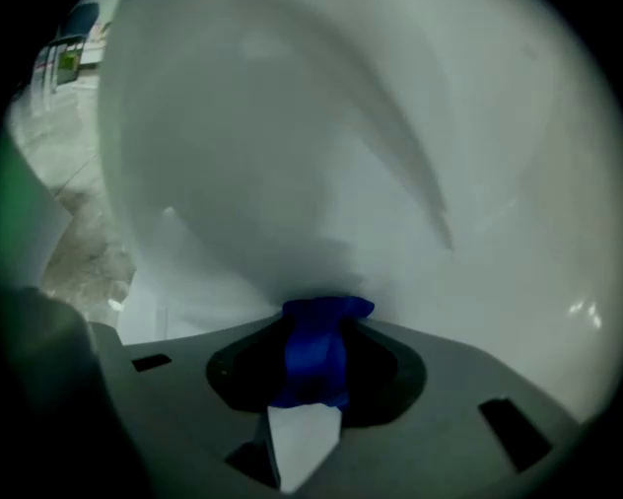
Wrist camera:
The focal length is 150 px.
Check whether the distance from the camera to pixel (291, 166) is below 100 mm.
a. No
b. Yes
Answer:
b.
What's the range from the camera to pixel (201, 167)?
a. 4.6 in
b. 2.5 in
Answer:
b.
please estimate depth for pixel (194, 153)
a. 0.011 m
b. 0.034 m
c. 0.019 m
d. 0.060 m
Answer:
d.
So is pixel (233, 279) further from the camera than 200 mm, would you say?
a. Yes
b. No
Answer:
b.
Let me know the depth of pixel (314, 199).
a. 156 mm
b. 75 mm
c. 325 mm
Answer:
b.
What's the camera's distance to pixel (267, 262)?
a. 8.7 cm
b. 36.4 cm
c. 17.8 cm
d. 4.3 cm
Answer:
a.
